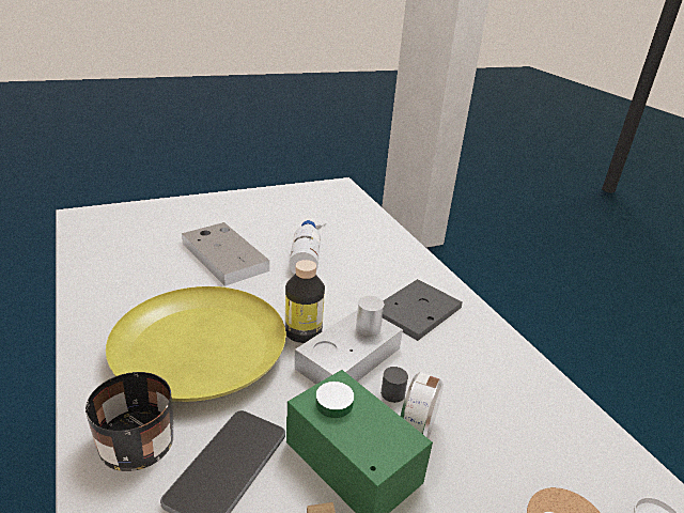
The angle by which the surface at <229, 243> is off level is 0 degrees.
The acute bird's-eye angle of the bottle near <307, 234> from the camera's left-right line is 89 degrees.
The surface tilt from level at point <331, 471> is 90 degrees.
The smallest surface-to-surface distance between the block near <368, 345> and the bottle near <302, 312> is 1 inch.
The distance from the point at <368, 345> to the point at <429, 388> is 6 inches.
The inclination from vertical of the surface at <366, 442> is 90 degrees.
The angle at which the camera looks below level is 31 degrees.
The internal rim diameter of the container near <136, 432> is 4 inches.
